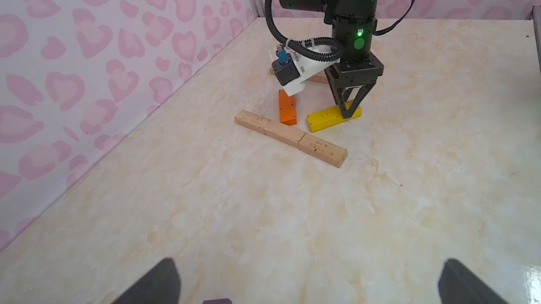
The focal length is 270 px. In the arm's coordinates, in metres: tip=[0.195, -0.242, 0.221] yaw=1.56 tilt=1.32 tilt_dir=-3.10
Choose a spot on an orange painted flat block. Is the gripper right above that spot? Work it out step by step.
Orange painted flat block: at (287, 107)
Spot straight below the gripper: below the image
Error right in the image ≈ -0.080 m
Error up in the image ≈ 0.343 m
Image right, in the arm's axes = (cos(yaw), sin(yaw)) = (cos(1.56), sin(1.56)) = (0.011, 1.000)
Image up, in the arm's axes = (-sin(yaw), cos(yaw)) = (-1.000, 0.011)
Move = error right * image right + error up * image up = -0.080 * (0.011, 1.000) + 0.343 * (-1.000, 0.011) = (-0.344, -0.076) m
Target = tip + move = (0.195, -0.242) + (-0.344, -0.076) = (-0.149, -0.318) m
Length of the move = sqrt((-0.344)^2 + (-0.076)^2) = 0.352 m
Lined up (within 0.02 m)? 0.352 >= 0.02, so no
